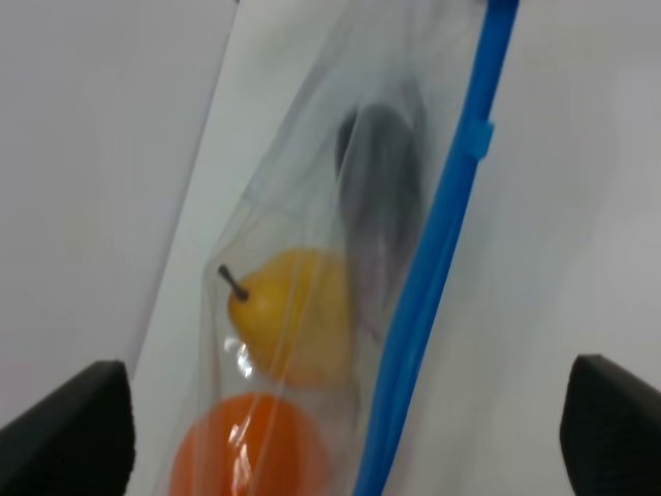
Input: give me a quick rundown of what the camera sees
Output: A clear plastic bag with a blue strip along one edge lies on a pale surface. Inside are a yellow pear, a rounded orange-red item and a dark purplish one. Black gripper tips show in the lower corners.
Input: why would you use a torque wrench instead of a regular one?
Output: It lets you tighten a bolt to a set torque so you don't over- or under-tighten it.
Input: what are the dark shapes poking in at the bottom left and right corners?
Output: the gripper's fingertips
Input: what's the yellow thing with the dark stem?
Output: a pear
Input: what depth is the point at <107, 317> at
Give it in millimeters. No need to be exact.
Output: 472 mm.
